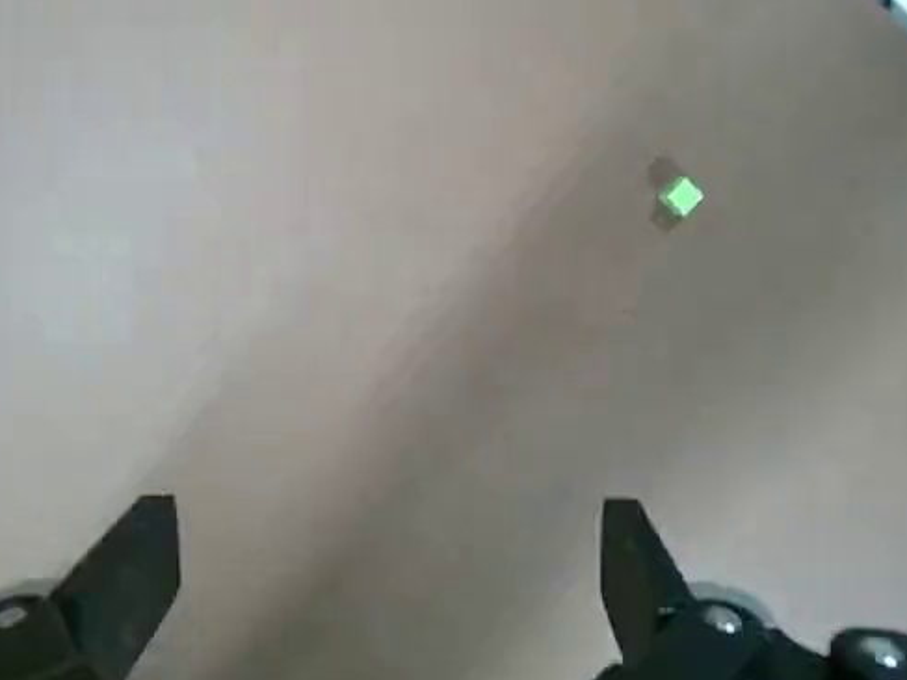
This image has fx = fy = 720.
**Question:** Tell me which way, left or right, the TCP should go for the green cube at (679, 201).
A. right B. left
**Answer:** A

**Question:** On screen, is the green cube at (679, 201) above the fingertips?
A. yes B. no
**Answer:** A

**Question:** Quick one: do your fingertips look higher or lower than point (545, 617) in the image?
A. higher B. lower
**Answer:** A

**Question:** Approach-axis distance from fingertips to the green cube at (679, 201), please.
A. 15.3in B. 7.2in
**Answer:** A

